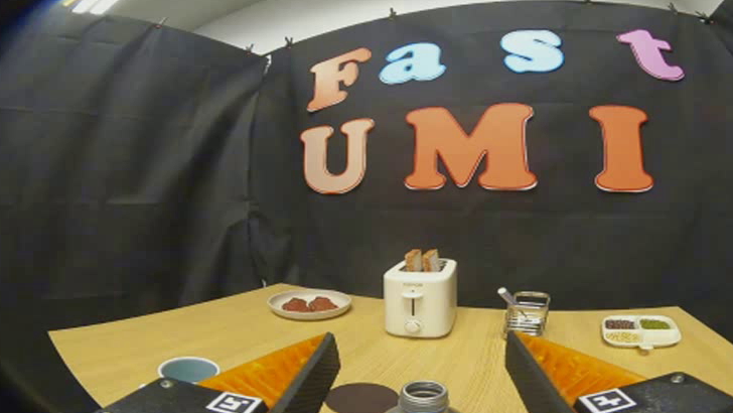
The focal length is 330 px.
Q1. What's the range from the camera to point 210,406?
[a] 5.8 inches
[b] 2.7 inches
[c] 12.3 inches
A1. [b] 2.7 inches

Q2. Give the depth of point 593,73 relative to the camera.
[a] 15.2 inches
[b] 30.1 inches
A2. [b] 30.1 inches

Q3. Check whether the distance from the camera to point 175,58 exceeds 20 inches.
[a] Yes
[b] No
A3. [a] Yes

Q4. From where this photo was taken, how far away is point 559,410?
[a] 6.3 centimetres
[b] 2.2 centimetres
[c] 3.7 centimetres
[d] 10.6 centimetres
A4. [a] 6.3 centimetres

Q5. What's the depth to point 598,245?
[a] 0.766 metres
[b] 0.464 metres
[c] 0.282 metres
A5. [a] 0.766 metres

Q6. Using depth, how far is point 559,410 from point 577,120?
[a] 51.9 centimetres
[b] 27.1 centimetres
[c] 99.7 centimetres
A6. [c] 99.7 centimetres

